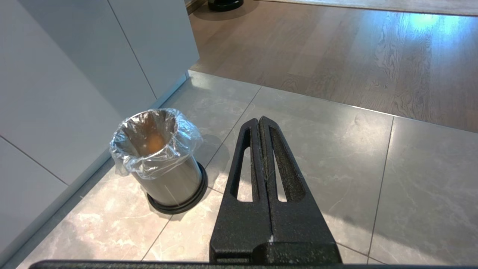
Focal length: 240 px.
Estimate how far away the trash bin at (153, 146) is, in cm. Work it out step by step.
Physical size ≈ 36.0 cm
Edge pixels: (124, 120), (204, 194)
Apparent size = √((204 - 124)² + (194 - 120)²) = 109 px
Distance = focal length · physical size / apparent size = 240 · 36.0 / 109 = 79.3 cm
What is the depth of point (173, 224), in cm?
79.8
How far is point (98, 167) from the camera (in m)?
0.963
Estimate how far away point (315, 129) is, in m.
0.970
